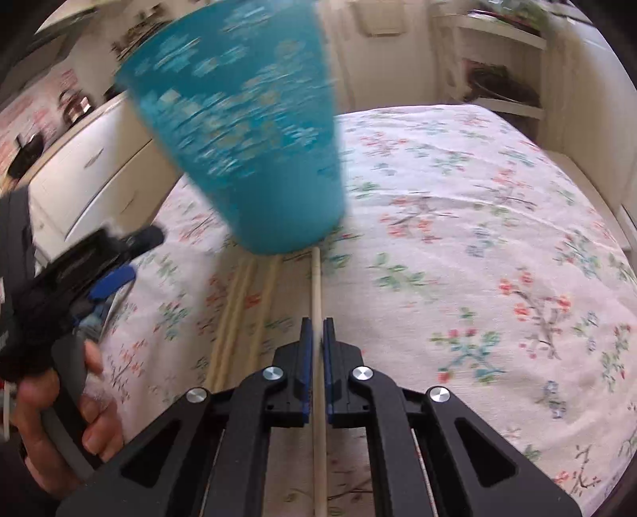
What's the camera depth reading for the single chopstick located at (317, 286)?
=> The single chopstick located at (317, 286) has a depth from the camera of 14 centimeters.
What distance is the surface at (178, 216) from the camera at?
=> From where the picture was taken, the surface at (178, 216) is about 24 centimeters away.
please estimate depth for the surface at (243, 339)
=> The camera is separated from the surface at (243, 339) by 13 centimeters.
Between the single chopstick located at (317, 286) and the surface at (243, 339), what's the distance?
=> The straight-line distance between the single chopstick located at (317, 286) and the surface at (243, 339) is 5 centimeters.
